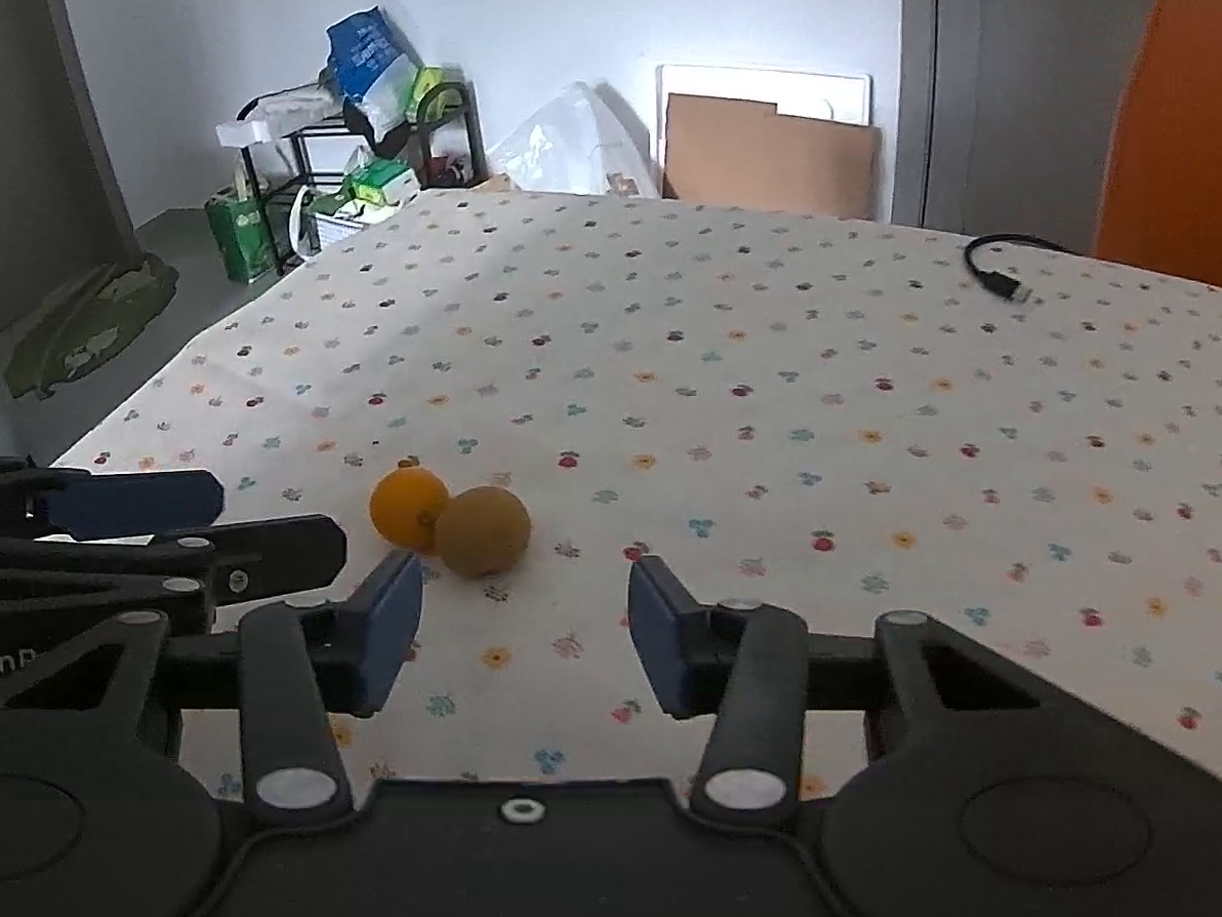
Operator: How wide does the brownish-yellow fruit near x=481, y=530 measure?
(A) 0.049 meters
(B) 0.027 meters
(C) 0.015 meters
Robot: (B)
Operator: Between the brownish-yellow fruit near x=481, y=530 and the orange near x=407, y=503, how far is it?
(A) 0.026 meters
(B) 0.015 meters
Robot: (A)
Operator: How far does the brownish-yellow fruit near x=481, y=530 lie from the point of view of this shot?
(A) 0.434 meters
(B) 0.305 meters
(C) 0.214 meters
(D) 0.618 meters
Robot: (C)
